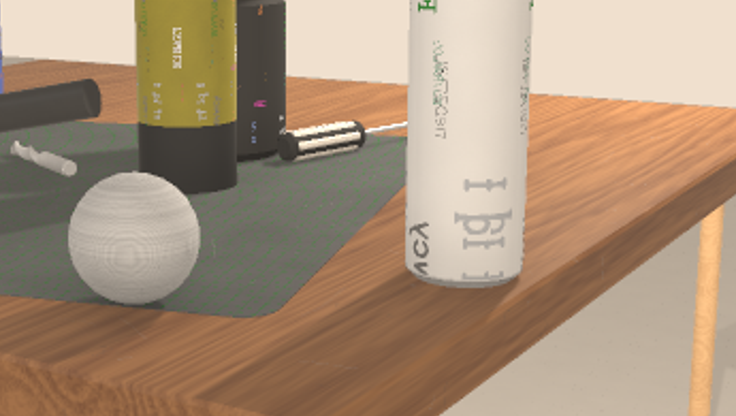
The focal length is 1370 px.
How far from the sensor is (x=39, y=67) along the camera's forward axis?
137.8 cm

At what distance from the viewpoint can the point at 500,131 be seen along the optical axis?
23.77 inches

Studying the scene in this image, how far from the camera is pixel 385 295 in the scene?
607mm

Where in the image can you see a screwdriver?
(325, 139)

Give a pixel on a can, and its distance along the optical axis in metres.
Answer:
[468,129], 0.600 metres

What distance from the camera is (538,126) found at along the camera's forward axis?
1037 millimetres

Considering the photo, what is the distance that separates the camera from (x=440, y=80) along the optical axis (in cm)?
59.9

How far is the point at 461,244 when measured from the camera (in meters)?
0.612

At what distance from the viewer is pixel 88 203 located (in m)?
0.564

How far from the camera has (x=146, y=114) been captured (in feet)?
2.615

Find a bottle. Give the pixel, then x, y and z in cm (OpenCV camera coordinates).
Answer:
[186, 11], at (-10.3, -11.2, 77.5)
